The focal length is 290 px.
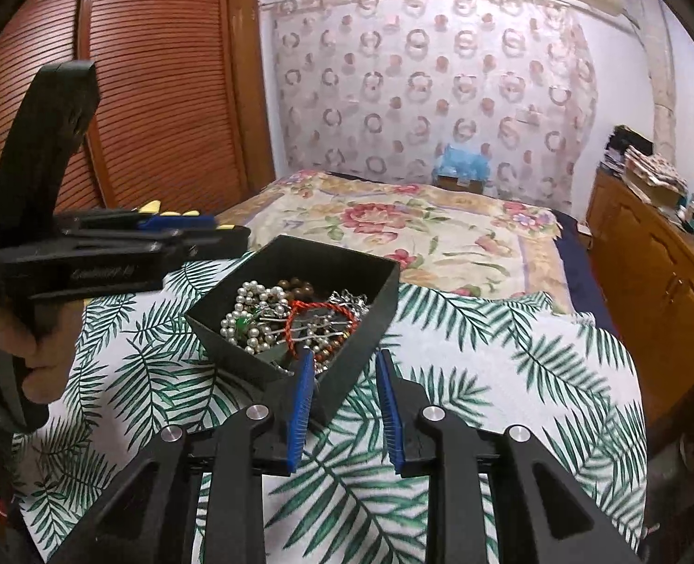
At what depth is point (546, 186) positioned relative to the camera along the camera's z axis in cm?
151.2

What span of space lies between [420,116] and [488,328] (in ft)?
6.184

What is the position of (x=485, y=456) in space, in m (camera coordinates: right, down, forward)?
(0.039, 0.048, 0.062)

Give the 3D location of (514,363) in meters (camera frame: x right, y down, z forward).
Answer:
(0.142, 0.068, 0.205)

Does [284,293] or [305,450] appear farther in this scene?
[284,293]

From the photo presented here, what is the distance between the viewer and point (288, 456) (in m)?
0.064

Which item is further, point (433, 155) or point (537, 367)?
point (433, 155)

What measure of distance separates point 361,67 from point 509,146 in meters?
1.140

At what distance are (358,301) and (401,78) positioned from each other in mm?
1930

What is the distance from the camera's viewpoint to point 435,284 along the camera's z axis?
73.6 cm

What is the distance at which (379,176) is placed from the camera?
80.08 inches

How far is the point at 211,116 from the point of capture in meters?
1.000

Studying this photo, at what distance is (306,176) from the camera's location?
1.398m

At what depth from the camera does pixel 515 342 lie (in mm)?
222

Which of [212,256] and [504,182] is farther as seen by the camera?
[504,182]

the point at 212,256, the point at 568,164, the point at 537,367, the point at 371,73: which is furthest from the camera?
the point at 371,73

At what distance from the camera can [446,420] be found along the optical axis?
71 mm

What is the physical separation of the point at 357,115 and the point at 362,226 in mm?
1262

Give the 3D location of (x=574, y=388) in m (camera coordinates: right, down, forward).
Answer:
(0.193, 0.089, 0.172)

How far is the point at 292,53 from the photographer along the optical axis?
5.396 feet

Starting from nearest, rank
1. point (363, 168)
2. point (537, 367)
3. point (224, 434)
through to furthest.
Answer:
1. point (224, 434)
2. point (537, 367)
3. point (363, 168)

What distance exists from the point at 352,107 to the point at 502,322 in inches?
79.58
